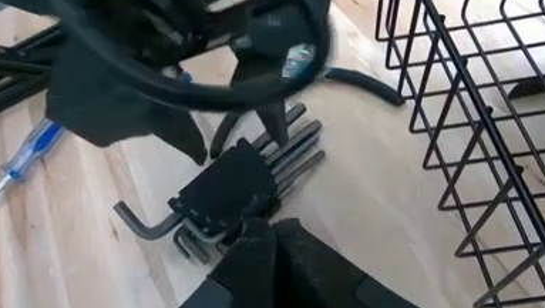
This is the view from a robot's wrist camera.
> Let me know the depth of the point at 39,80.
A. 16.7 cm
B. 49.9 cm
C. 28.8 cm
B
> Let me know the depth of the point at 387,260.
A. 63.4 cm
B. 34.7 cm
B
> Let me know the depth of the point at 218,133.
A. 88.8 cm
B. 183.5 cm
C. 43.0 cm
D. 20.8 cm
C
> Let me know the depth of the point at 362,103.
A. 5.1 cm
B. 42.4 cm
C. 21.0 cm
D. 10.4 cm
B
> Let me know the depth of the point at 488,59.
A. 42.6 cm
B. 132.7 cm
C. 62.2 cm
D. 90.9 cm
A
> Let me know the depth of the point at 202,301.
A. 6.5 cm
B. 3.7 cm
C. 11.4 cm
A
